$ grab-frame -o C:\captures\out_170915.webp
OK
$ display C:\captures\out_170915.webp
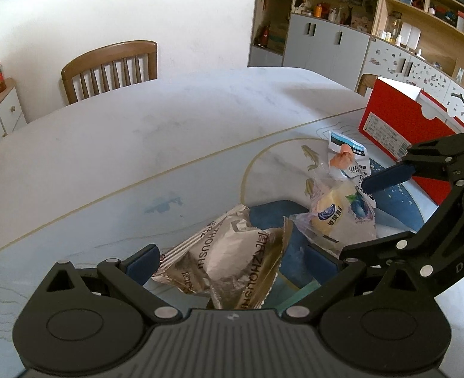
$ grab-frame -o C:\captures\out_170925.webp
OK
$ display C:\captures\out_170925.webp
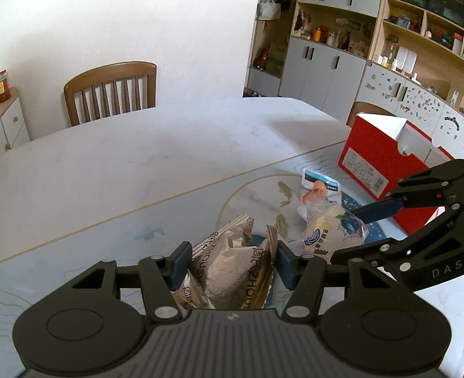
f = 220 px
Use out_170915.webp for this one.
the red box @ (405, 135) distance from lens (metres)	0.275
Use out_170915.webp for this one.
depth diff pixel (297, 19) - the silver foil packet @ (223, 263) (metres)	1.841
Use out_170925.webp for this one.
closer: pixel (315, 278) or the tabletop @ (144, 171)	pixel (315, 278)
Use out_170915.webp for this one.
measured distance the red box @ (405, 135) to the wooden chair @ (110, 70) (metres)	1.113
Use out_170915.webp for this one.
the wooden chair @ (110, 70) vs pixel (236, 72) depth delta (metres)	0.310
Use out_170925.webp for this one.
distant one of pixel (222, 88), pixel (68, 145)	pixel (222, 88)
